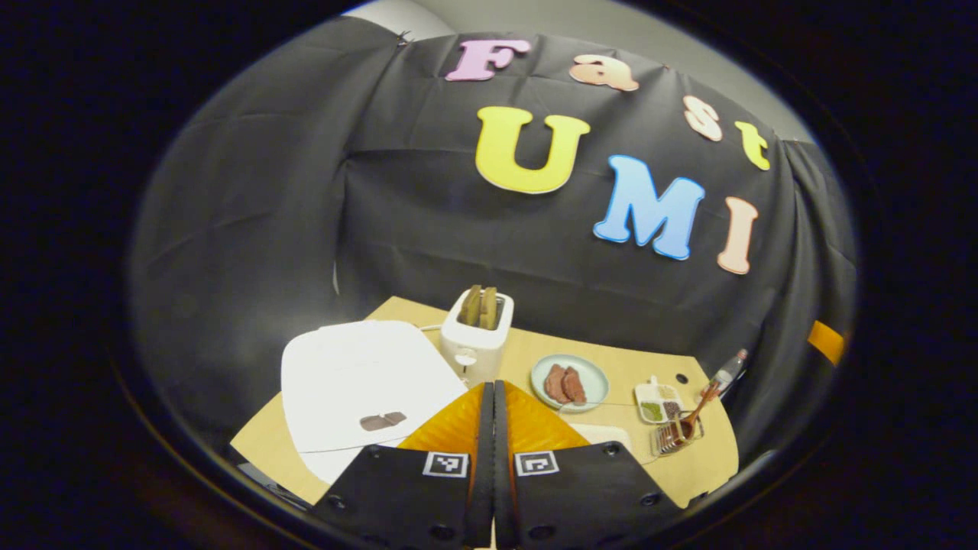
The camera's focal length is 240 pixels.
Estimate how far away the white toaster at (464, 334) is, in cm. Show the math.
Physical span ≈ 13.5 cm
Edges: (440, 328), (504, 345)
Span in pixels = √((504 − 440)² + (345 − 328)²) = 66 px
Distance = focal length × physical span ÷ span in pixels = 240 × 13.5 ÷ 66 = 49.1 cm
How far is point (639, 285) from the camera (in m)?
0.716
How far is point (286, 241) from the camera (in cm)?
60.8
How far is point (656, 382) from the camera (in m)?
0.541
